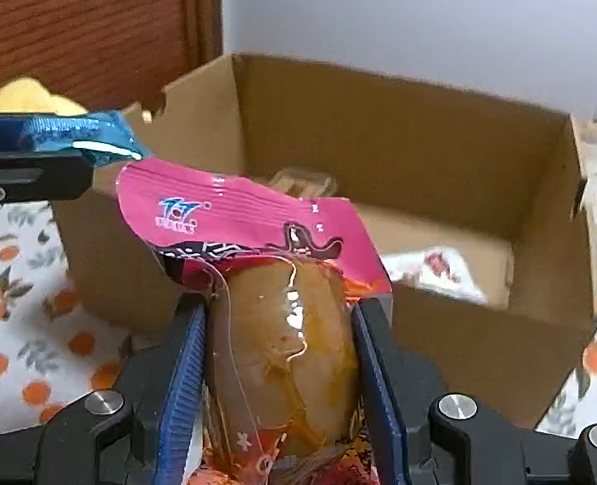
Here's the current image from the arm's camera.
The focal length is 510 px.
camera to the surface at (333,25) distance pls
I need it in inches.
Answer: Looks like 83.6 inches.
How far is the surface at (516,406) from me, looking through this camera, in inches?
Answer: Roughly 8.8 inches.
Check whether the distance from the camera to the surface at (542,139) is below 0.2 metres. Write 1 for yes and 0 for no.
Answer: 0
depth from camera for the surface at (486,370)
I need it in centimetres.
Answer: About 21.6 centimetres.
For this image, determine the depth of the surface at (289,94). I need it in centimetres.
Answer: Around 43.9 centimetres.
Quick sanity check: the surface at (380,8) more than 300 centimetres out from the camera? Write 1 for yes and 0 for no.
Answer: 0
